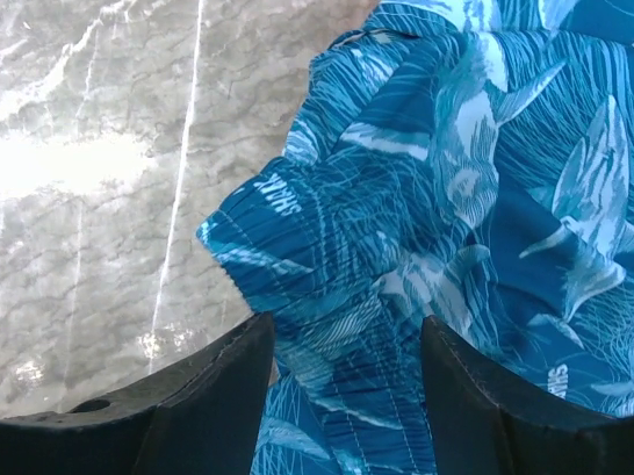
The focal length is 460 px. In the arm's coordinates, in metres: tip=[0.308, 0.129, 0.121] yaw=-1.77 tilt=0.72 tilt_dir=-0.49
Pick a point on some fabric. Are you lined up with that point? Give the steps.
Fabric: pixel (499, 166)
Spot straight below the gripper: (339, 318)
Error right in the picture ≈ 0.065 m
Error up in the picture ≈ 0.052 m
Picture right, in the arm's axes = (cos(yaw), sin(yaw)) = (cos(-1.77), sin(-1.77)) = (-0.198, -0.980)
Picture up, in the arm's axes = (-sin(yaw), cos(yaw)) = (0.980, -0.198)
Move = error right × picture right + error up × picture up = 0.065 × (-0.198, -0.980) + 0.052 × (0.980, -0.198) = (0.038, -0.074) m
Goal = tip + move = (0.308, 0.129) + (0.038, -0.074) = (0.346, 0.055) m
Length of the move = √(0.038² + (-0.074)²) = 0.083 m
Lined up (within 0.02 m)? 0.083 ≥ 0.02, so no
